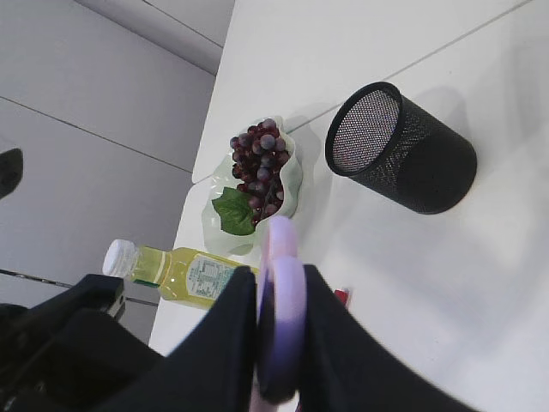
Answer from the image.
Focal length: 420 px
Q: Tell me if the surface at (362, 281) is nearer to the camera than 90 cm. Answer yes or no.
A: Yes
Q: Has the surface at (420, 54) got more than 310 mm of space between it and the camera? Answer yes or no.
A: Yes
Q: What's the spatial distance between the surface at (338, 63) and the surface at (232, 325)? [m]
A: Roughly 0.56 m.
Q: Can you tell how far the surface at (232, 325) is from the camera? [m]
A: Approximately 0.09 m.
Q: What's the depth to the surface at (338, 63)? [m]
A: I'd say 0.60 m.
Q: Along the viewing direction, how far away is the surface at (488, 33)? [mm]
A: Depth: 402 mm.
